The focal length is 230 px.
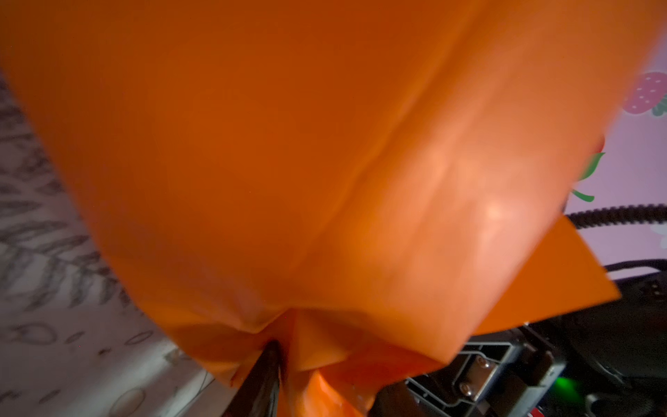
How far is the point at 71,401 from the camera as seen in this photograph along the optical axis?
60 millimetres

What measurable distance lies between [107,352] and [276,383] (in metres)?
0.051

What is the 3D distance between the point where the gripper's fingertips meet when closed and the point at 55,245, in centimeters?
8.7

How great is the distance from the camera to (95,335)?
0.206 ft

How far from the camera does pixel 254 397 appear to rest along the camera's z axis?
65 mm

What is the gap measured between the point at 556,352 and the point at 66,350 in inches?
8.37

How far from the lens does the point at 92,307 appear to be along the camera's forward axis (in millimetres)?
61

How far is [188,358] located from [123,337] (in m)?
0.024

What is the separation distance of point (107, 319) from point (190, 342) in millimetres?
27

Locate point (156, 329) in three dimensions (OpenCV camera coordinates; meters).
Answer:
(-0.054, 0.033, 0.075)

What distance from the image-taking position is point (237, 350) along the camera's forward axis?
3.47 inches

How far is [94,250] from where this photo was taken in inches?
2.38

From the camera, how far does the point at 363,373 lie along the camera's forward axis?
3.11 inches

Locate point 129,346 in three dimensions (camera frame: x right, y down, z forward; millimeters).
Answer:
(-58, 36, 69)

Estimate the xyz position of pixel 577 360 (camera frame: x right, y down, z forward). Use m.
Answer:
(0.180, 0.093, 0.164)

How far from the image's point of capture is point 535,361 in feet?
0.442

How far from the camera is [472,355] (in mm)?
139

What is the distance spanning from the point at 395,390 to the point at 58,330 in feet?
0.291

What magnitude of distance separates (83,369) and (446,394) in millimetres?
176
